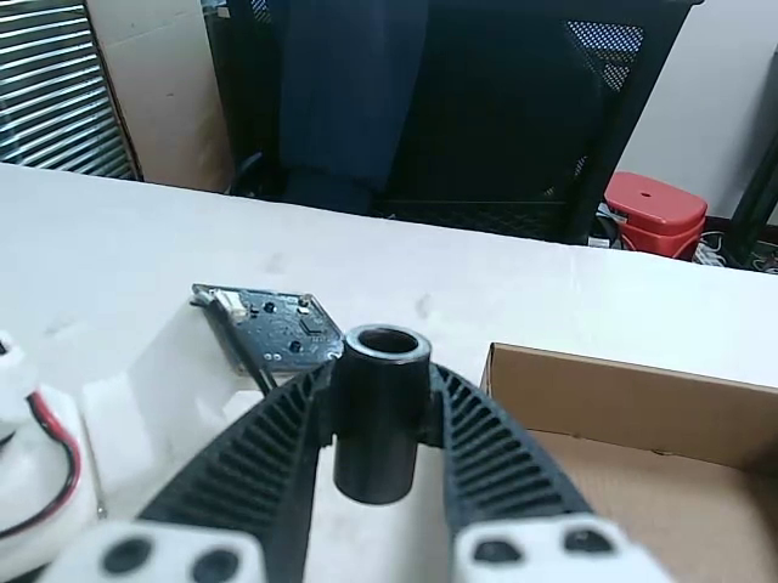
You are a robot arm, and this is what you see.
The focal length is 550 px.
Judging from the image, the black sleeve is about 4 cm long.
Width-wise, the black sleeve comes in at 2 cm.
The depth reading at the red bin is 181 cm.
